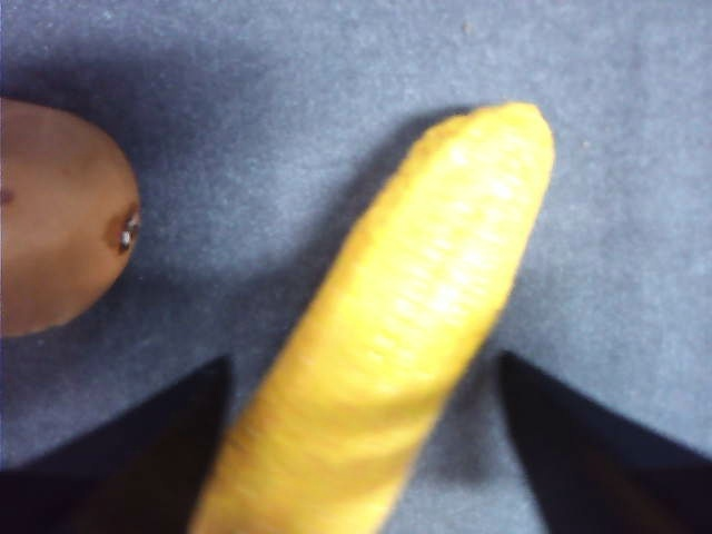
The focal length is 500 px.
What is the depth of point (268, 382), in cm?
11.6
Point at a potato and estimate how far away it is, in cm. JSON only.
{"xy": [55, 218], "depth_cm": 10.4}
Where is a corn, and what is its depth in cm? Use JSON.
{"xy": [424, 310], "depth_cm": 10.5}
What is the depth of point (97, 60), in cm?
13.9
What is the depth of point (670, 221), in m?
0.132
